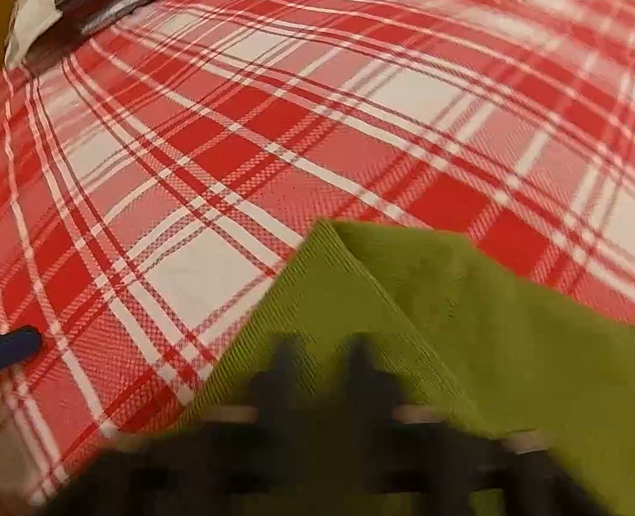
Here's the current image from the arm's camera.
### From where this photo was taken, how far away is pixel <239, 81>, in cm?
25.3 cm

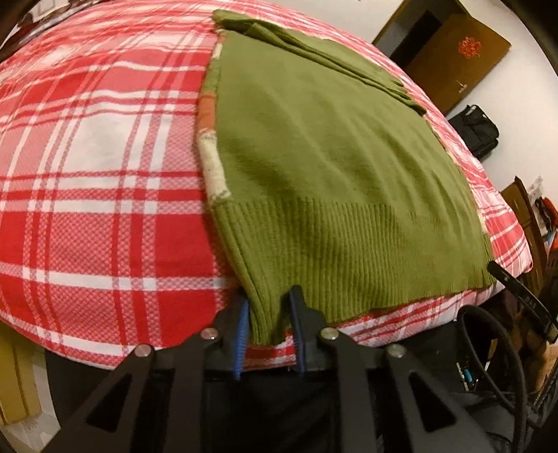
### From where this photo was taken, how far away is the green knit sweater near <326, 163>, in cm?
13.4 cm

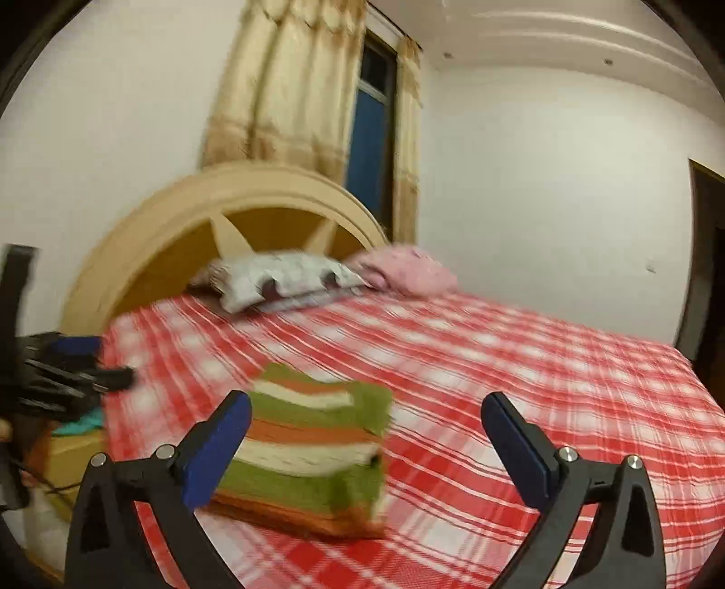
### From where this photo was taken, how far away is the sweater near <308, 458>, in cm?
23.6 cm

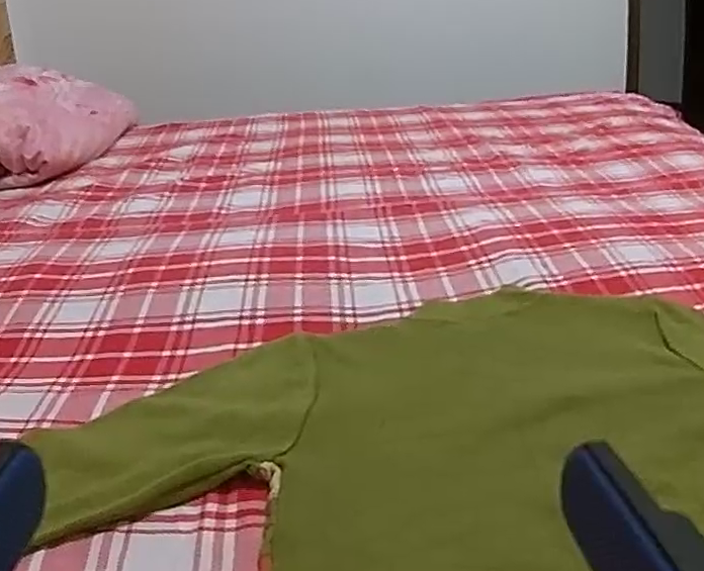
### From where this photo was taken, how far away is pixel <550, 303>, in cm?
58.5 cm

